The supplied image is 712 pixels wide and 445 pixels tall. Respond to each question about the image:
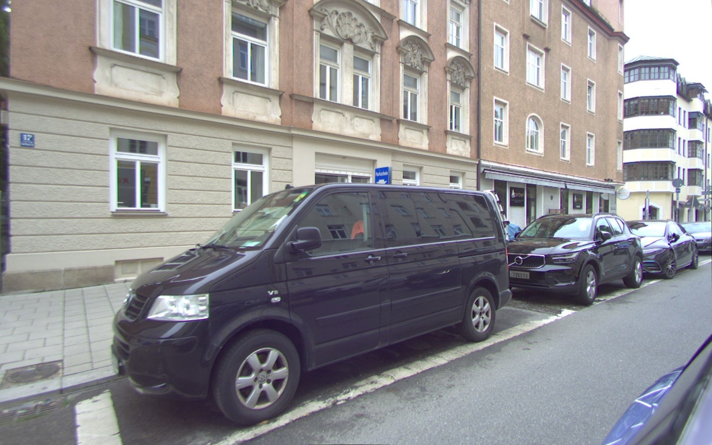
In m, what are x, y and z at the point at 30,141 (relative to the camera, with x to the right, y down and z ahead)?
(-6.13, -1.41, 7.04)

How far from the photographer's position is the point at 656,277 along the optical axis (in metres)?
9.35

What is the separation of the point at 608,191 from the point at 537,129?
12.5 meters

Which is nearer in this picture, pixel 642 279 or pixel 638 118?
pixel 642 279

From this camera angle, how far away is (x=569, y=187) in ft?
73.4

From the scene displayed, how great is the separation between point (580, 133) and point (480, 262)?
22.7 m

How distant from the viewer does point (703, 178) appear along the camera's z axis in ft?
139

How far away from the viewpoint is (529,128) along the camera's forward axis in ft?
64.0

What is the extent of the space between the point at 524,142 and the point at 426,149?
7827mm

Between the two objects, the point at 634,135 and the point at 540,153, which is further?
the point at 634,135

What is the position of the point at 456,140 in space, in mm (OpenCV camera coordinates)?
(4351, -3085, 15168)

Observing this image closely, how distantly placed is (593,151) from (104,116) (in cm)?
2715

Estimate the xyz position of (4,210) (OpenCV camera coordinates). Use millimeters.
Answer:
(-6845, -151, 7262)

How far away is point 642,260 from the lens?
830cm

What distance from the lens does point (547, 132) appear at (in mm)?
20140

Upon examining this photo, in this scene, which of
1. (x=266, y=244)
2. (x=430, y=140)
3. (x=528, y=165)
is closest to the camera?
(x=266, y=244)

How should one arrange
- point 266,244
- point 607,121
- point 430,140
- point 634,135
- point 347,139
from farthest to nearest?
point 634,135
point 607,121
point 430,140
point 347,139
point 266,244

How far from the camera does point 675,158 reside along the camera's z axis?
36.7m

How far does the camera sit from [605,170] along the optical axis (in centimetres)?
2539

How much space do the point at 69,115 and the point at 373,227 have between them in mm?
7287

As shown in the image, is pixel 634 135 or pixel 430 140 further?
pixel 634 135

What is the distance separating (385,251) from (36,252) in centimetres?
733

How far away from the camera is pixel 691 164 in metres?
42.0
